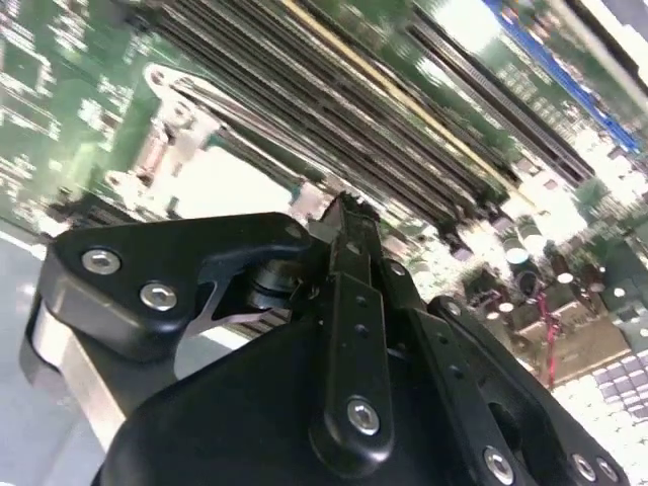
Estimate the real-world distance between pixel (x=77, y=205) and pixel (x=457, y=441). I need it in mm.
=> 182
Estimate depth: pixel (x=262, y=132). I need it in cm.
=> 15.4
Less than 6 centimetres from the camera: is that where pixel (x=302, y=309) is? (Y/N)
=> N
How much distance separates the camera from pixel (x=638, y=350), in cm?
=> 16.1
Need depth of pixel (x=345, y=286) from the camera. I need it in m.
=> 0.094
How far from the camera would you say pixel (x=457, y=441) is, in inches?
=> 2.6
